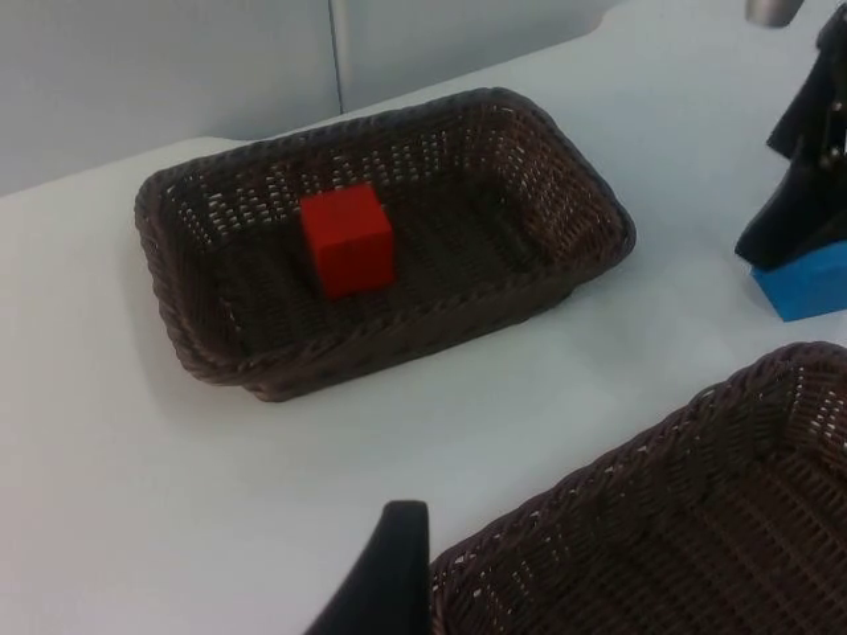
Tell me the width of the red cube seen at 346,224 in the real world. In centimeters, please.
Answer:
Somewhere near 5.2 centimeters.
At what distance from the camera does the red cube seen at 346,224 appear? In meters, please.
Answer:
The red cube seen at 346,224 sits about 0.514 meters away.
